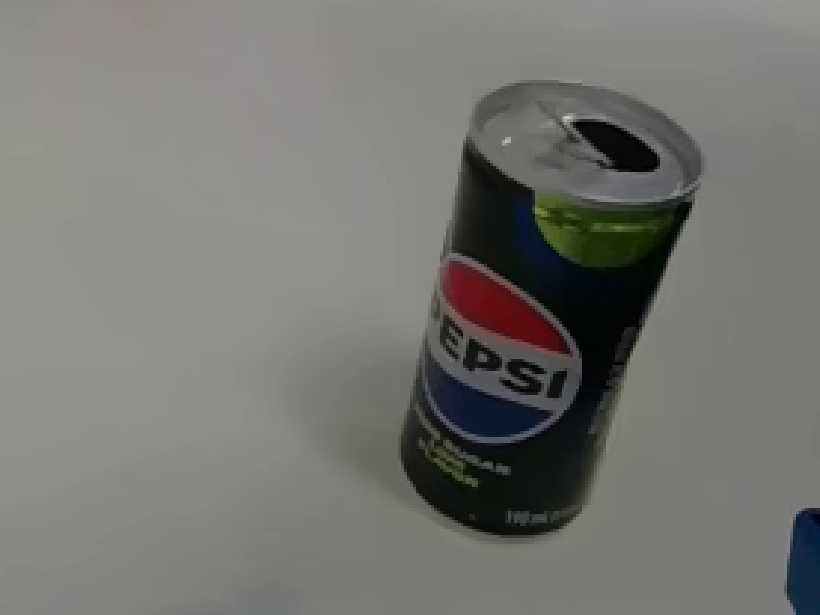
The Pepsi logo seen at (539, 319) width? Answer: 3.8 centimeters
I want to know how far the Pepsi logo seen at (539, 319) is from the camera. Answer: I'd estimate 25.4 centimeters.
